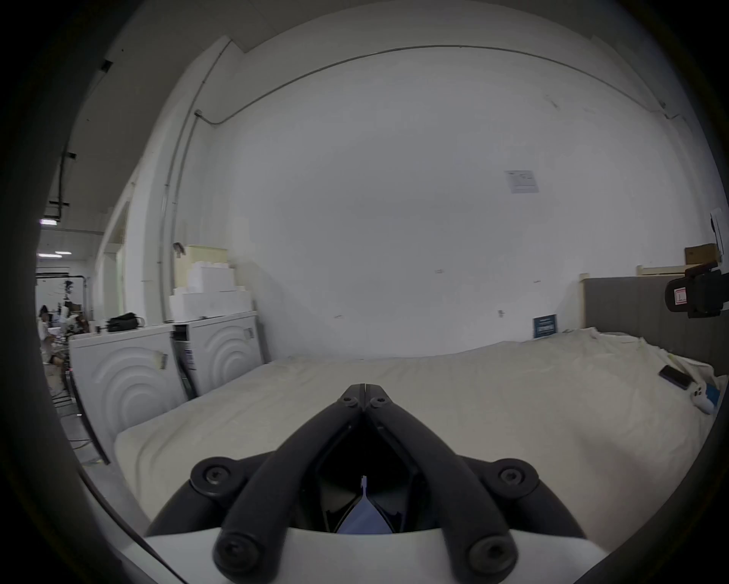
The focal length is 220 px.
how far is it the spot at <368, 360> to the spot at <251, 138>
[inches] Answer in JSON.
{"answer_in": 87.1}
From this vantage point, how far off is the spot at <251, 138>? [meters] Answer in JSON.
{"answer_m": 1.537}
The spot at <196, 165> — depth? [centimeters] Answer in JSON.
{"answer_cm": 156.9}
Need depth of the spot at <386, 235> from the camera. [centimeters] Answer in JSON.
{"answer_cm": 124.9}
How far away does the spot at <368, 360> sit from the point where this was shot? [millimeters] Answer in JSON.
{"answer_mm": 1179}
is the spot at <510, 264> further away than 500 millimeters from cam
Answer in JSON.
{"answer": true}
